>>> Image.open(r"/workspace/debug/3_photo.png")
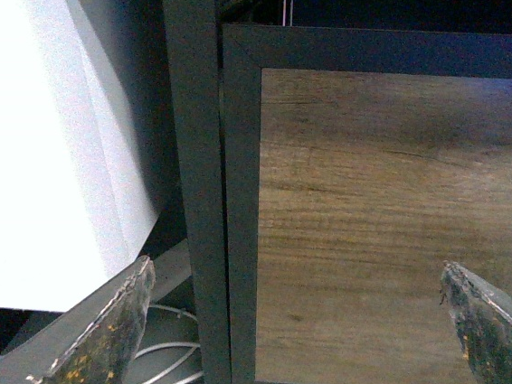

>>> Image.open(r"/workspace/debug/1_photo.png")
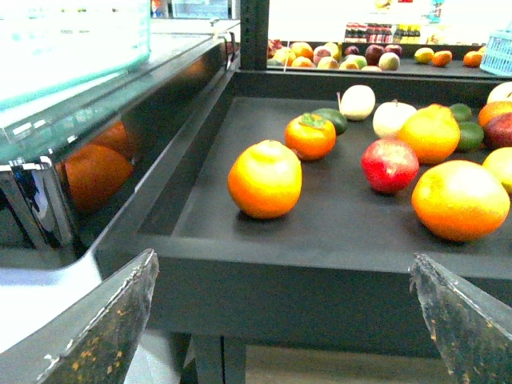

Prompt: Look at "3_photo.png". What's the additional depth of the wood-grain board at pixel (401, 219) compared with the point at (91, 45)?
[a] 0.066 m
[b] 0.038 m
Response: [a]

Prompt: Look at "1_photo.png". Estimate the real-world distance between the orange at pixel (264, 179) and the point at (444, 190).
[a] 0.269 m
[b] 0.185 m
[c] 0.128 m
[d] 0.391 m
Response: [b]

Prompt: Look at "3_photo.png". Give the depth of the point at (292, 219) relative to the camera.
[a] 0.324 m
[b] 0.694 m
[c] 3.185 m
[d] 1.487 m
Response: [a]

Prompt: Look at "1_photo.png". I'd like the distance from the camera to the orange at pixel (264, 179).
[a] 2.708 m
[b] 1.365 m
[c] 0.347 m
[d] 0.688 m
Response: [c]

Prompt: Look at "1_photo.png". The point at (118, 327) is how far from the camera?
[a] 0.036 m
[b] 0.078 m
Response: [b]

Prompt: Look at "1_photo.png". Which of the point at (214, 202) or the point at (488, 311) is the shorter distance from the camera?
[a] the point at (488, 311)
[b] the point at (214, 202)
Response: [a]

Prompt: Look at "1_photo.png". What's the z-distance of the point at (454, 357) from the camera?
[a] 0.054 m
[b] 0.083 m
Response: [b]

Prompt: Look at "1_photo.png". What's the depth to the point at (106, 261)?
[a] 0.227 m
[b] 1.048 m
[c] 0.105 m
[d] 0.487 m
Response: [a]

